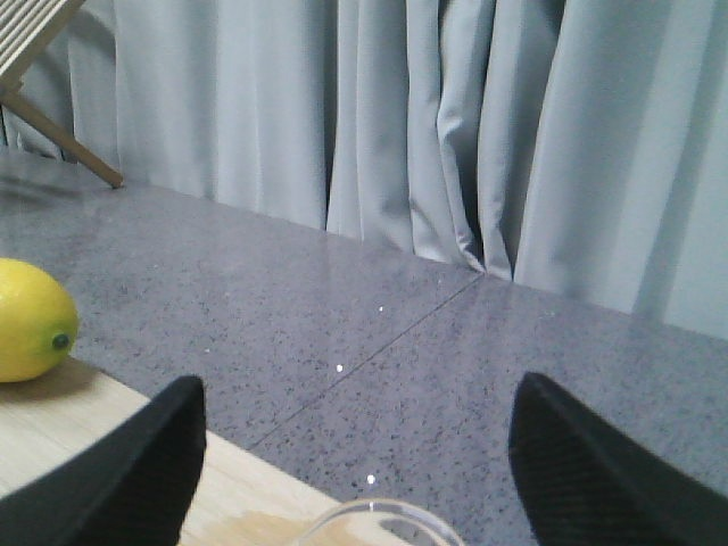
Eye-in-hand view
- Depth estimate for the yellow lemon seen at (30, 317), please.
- 11.0 inches
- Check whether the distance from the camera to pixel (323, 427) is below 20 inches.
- yes
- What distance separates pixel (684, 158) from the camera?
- 18.2 inches
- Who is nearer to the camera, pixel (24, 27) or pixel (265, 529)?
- pixel (265, 529)
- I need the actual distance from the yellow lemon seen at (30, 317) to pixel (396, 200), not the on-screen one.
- 15.2 inches
